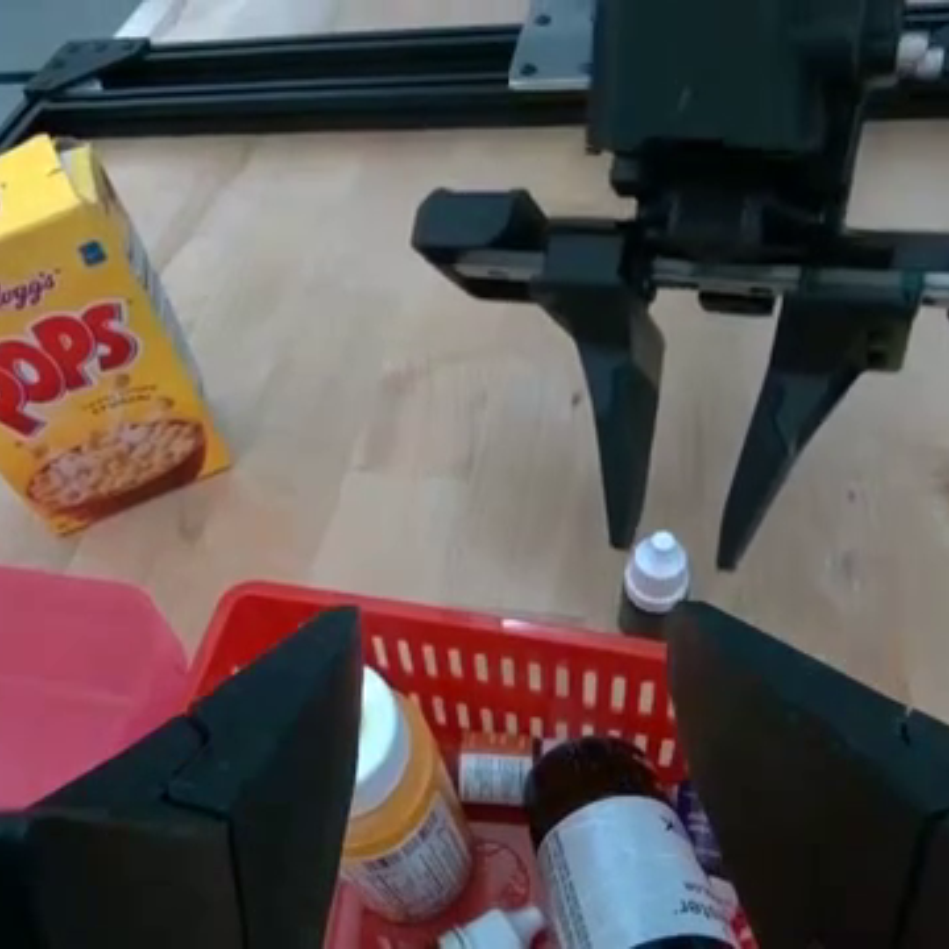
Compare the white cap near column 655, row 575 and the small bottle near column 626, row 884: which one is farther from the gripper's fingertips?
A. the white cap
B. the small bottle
A. the white cap
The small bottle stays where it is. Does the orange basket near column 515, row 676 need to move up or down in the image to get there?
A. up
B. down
B. down
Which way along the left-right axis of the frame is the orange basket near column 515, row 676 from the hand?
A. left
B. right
B. right
